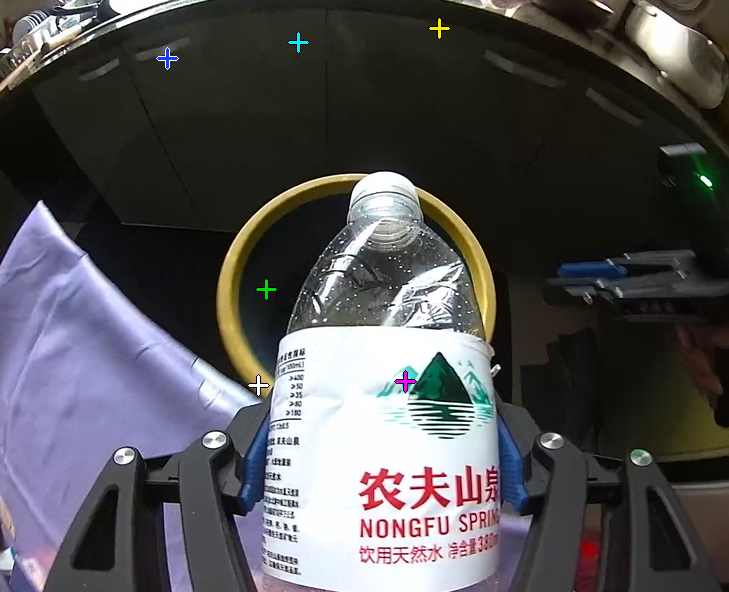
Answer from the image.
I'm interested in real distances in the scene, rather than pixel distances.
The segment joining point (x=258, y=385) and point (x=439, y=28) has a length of 0.494 m.
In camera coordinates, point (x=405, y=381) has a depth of 0.075 m.
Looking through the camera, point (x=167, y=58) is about 0.384 m away.
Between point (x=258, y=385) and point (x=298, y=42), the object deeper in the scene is point (x=298, y=42).
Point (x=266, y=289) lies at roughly 0.315 m from the camera.
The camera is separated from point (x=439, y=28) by 0.338 m.
